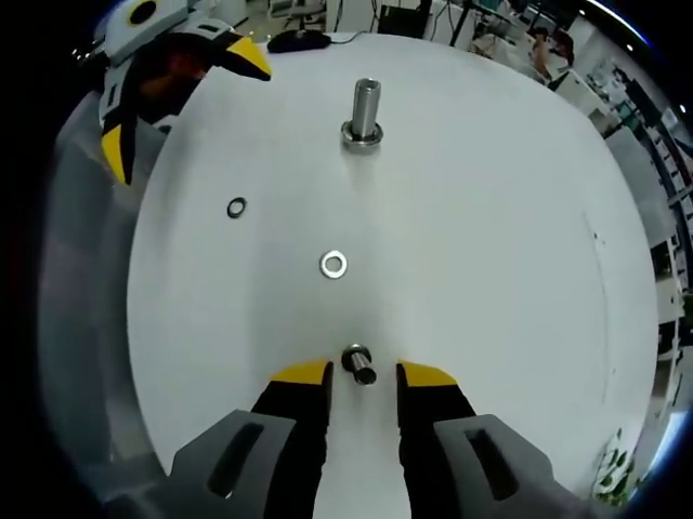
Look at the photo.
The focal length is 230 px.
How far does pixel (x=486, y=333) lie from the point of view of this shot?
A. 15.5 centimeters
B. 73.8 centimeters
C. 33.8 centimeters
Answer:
A
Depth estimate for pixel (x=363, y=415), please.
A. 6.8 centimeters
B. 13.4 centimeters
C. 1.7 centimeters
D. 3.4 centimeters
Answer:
B
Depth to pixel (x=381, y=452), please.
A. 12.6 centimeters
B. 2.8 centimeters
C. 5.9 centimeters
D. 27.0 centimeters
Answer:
A
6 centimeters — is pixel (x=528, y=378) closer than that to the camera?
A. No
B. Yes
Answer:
A
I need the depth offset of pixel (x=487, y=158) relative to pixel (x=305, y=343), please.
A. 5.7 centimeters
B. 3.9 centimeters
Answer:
A
